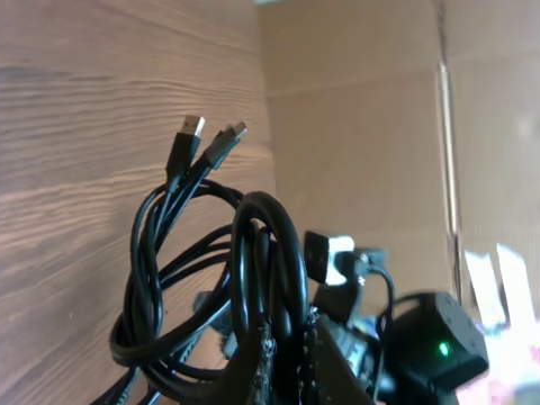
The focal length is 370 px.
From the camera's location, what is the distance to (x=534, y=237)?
2.539 ft

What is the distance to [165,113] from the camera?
0.570 meters

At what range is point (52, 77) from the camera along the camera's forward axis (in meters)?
0.402

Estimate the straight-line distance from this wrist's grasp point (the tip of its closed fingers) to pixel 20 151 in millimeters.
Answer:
379

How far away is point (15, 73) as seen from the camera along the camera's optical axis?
367 mm

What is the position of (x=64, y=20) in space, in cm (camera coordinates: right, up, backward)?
(-22.6, 20.1, -41.6)

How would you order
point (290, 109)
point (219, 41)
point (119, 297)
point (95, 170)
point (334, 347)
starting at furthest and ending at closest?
point (290, 109), point (219, 41), point (119, 297), point (95, 170), point (334, 347)

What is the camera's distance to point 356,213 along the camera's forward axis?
2.985ft

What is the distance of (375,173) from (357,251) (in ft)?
2.016

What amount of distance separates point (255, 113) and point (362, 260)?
0.640 meters

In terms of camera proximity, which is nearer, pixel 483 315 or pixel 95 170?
pixel 95 170

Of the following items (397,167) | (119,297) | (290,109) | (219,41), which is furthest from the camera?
(290,109)

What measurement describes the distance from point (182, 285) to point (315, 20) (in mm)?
656

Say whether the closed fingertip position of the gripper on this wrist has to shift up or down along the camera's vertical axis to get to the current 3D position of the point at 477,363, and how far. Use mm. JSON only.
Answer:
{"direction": "down", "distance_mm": 96}

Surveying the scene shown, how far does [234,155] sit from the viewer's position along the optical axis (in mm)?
767

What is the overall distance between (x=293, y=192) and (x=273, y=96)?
251 millimetres

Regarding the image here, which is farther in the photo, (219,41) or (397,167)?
(397,167)

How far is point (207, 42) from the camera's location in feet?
2.225

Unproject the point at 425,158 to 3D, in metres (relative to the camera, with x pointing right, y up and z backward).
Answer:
(0.360, 0.103, -0.819)

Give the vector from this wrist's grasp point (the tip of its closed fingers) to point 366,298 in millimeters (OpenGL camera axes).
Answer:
(249, -219, -852)

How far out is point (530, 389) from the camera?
0.855m

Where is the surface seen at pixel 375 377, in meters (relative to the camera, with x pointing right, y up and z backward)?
(0.090, -0.149, -0.305)

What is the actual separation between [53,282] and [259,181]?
1.765 ft

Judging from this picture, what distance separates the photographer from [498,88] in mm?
736

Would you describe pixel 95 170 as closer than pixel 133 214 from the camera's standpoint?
Yes

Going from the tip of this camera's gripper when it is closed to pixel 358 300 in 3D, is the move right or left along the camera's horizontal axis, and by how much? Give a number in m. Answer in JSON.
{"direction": "right", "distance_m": 0.066}

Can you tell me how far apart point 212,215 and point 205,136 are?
0.143 m
